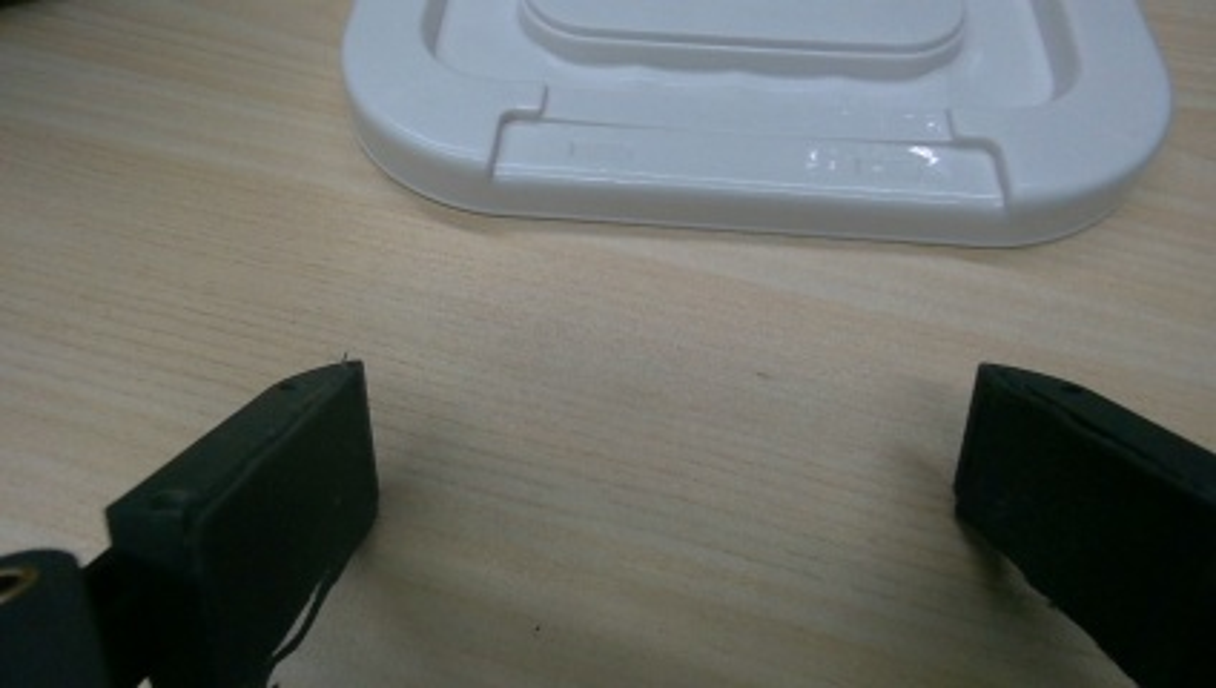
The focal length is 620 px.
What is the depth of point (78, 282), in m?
0.12
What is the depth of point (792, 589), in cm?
9.2
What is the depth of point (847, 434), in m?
0.10
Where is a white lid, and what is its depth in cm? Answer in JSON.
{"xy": [904, 121], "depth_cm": 12.0}
